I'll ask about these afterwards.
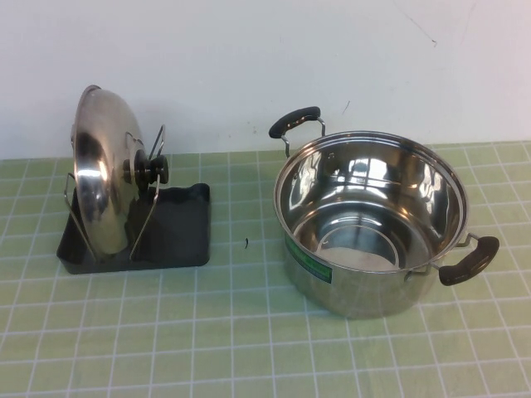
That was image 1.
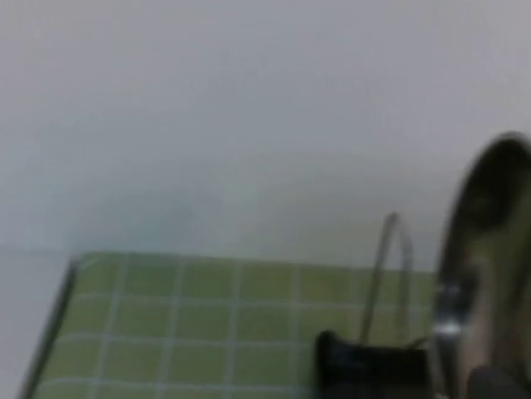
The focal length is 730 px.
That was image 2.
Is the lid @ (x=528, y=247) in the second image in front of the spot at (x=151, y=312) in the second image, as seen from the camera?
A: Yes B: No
A
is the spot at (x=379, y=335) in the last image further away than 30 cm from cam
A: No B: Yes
B
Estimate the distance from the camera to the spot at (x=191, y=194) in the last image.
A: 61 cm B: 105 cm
A
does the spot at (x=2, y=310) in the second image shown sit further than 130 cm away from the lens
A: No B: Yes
A
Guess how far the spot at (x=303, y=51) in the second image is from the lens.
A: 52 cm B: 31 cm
A
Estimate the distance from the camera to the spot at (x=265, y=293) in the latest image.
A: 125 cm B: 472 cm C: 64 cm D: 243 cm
C
